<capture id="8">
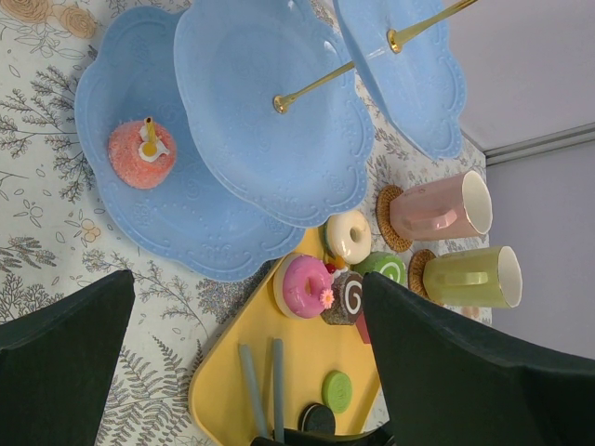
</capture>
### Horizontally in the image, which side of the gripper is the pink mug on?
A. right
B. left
A. right

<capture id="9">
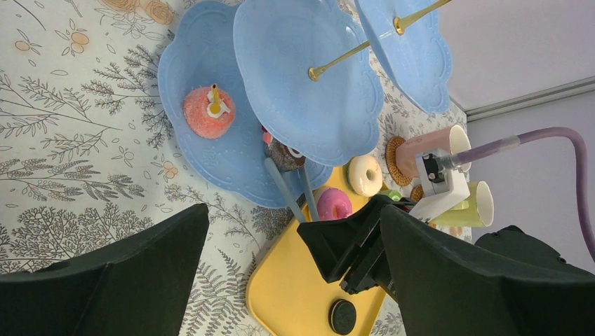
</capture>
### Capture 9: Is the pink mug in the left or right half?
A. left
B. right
B. right

